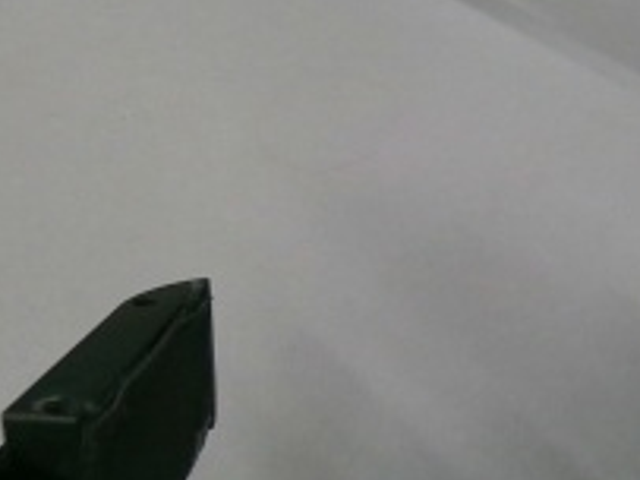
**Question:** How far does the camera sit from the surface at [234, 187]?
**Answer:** 179 millimeters, roughly.

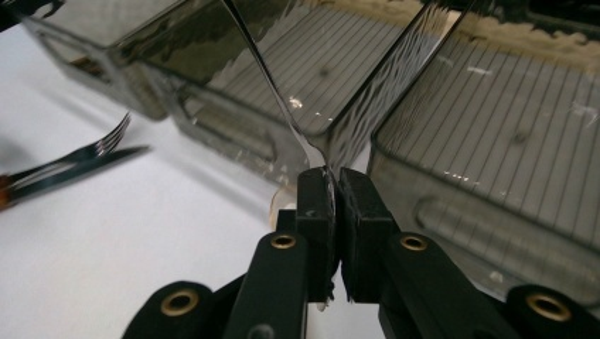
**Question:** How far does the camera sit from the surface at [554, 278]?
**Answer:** 139 millimeters, roughly.

